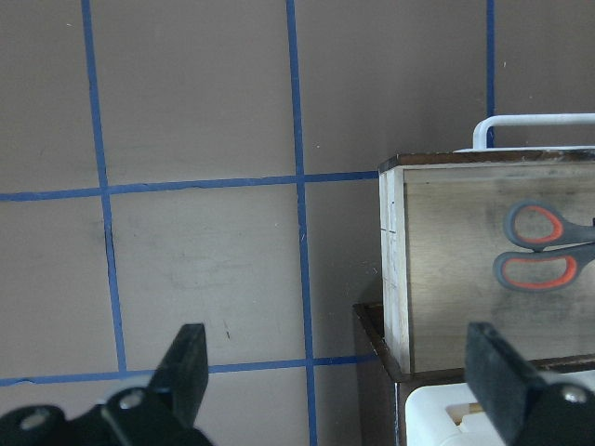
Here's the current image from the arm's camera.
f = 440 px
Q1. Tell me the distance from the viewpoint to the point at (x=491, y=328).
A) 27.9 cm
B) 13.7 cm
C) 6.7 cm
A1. B

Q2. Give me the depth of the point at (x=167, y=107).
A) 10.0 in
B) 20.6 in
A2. B

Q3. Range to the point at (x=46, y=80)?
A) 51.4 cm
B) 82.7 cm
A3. A

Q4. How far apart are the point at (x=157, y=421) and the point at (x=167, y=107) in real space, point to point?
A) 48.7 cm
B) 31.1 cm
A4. A

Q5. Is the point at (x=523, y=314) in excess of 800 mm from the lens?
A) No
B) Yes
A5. A

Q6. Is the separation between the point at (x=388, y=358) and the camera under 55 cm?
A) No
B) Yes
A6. B

